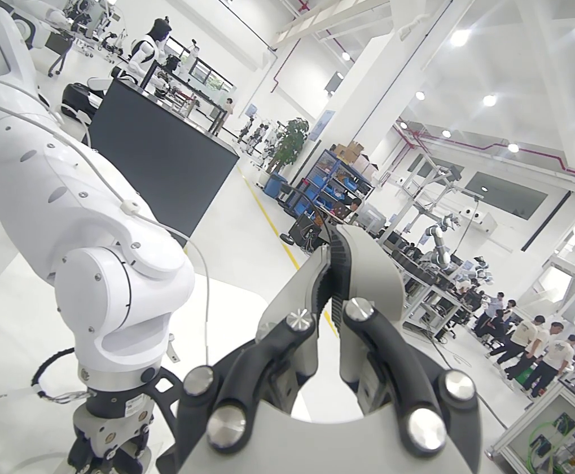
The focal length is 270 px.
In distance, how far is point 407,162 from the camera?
6.701 m

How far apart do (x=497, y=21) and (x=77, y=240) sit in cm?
556.4

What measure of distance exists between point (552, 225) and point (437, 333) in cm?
351.7

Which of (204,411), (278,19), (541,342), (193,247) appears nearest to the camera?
(204,411)

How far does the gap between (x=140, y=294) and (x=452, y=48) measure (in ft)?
20.454

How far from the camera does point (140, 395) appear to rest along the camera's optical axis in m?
0.283

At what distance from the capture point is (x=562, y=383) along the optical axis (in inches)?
73.17

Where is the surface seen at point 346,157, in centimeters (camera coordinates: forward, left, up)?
(530.3, -123.8, 159.0)

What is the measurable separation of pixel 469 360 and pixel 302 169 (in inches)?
199.73

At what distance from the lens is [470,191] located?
6.097 m

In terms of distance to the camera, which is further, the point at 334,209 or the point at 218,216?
the point at 334,209

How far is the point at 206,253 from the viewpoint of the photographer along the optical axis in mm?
2746

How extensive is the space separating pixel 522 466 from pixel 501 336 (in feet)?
11.555

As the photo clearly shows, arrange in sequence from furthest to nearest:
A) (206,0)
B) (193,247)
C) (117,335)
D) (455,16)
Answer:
(206,0) > (455,16) > (193,247) > (117,335)

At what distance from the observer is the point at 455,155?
645.7 centimetres

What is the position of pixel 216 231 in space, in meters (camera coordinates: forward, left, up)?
(3.383, 0.814, 0.073)

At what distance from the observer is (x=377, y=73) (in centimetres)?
441.8

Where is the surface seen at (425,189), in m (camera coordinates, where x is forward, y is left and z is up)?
(6.185, -3.380, 1.150)

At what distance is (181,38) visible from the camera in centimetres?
660.9

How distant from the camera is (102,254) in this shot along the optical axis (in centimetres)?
23.1

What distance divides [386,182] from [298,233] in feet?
10.366

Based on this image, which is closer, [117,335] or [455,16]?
[117,335]

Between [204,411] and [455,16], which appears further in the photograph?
[455,16]
